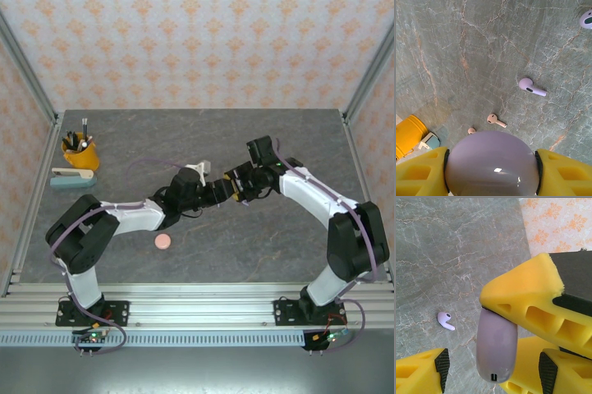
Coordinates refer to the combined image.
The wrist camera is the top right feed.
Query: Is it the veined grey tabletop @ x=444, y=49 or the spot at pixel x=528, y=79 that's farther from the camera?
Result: the veined grey tabletop @ x=444, y=49
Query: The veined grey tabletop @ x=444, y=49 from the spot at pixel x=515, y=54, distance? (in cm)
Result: 12.0 cm
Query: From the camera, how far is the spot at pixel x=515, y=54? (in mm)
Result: 175 mm
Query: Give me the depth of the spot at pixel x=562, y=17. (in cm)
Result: 12.9 cm
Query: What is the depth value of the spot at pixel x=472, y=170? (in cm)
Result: 7.0 cm
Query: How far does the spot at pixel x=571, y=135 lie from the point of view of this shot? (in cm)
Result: 19.8 cm
